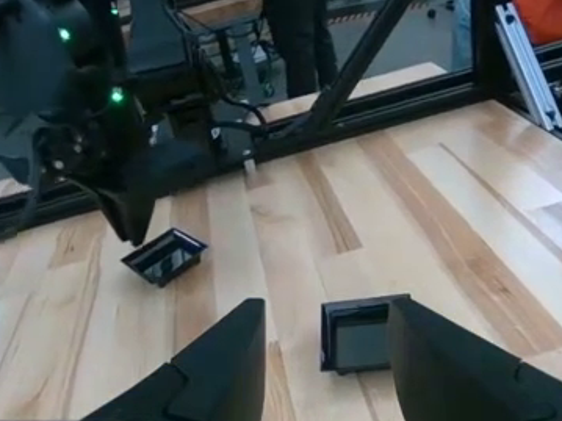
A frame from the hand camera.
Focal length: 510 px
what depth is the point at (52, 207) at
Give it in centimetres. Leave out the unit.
61.4
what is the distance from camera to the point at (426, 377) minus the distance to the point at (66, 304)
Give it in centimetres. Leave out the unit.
-37.9
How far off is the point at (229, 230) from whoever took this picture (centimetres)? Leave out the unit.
50.6
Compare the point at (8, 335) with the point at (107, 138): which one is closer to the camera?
point at (107, 138)
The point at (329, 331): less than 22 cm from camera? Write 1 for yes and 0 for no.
0
